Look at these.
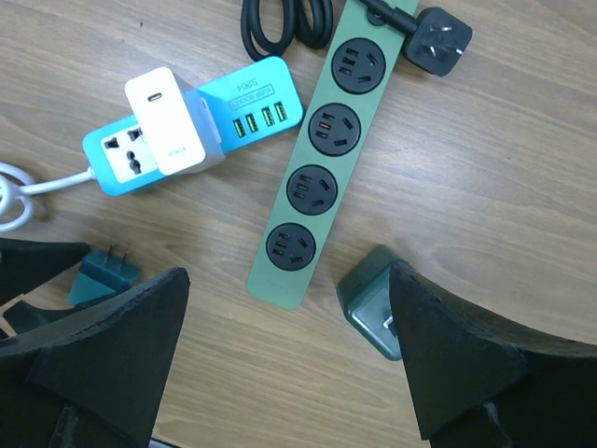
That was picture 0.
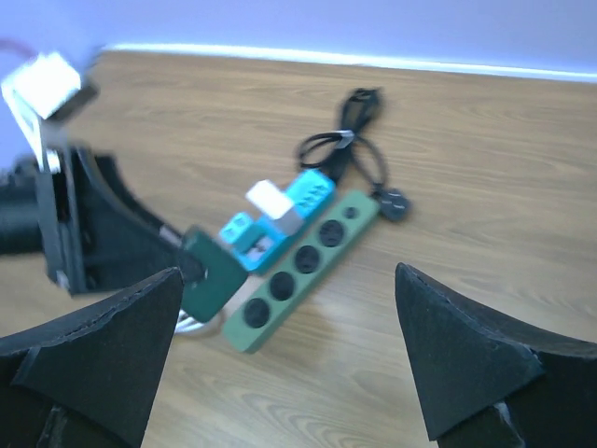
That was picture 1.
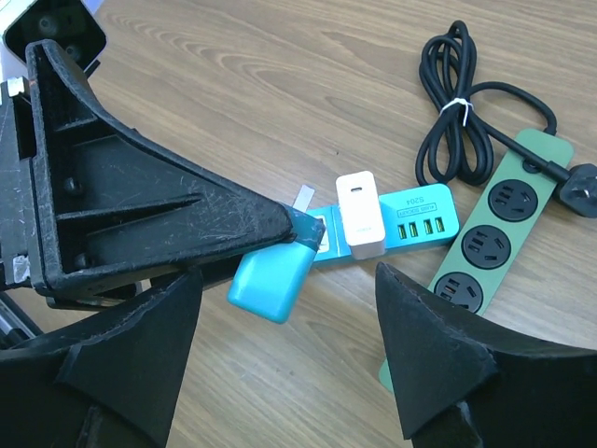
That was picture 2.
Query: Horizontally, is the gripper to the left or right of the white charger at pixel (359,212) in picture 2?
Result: left
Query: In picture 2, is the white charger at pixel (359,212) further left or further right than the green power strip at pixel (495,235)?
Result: left
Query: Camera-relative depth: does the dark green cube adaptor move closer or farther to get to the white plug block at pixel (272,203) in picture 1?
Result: farther
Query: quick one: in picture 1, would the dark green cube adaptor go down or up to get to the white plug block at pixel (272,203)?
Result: up
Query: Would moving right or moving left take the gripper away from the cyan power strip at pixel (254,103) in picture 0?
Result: right
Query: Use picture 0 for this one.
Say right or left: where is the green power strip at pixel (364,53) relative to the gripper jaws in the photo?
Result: right
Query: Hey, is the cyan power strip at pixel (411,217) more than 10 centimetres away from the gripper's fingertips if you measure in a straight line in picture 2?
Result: yes
